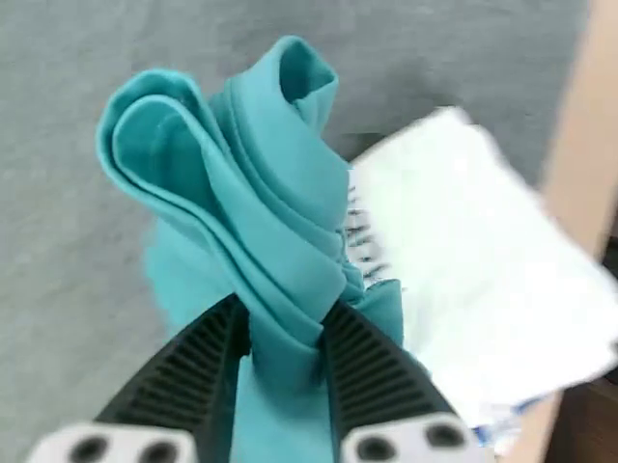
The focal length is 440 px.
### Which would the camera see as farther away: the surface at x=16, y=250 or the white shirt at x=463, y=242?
surface at x=16, y=250

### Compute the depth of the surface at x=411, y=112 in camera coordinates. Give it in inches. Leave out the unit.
11.0

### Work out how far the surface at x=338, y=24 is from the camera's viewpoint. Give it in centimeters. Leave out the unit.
28.5

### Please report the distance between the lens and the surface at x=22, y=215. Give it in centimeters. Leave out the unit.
32.6

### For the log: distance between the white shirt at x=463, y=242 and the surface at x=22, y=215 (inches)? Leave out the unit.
12.2

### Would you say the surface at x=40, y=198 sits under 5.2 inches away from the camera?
No

